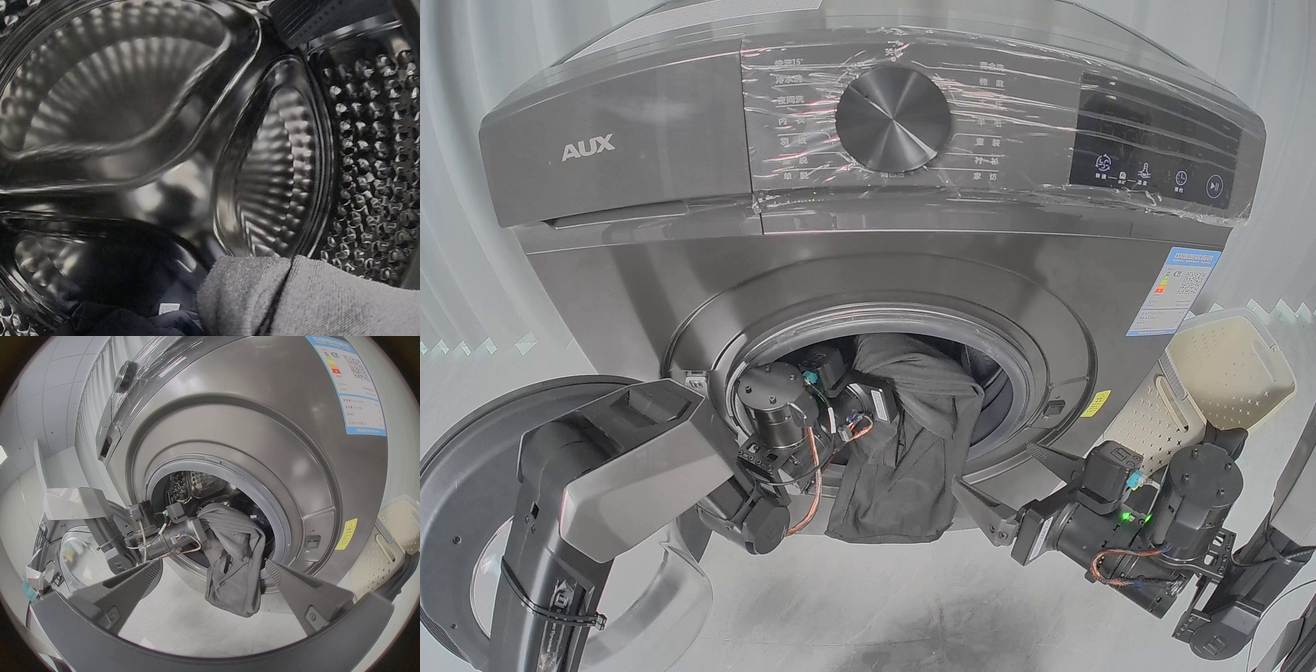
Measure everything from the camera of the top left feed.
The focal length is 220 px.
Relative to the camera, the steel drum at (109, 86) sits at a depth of 237 mm.
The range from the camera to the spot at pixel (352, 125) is 272 mm.
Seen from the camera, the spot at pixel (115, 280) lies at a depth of 280 mm.
